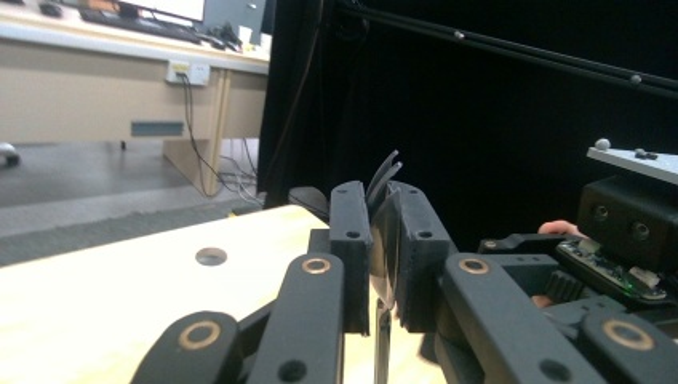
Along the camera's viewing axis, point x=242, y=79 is 158 cm out.
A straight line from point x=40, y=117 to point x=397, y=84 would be 125 cm long.
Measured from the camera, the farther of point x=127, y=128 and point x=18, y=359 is point x=127, y=128.
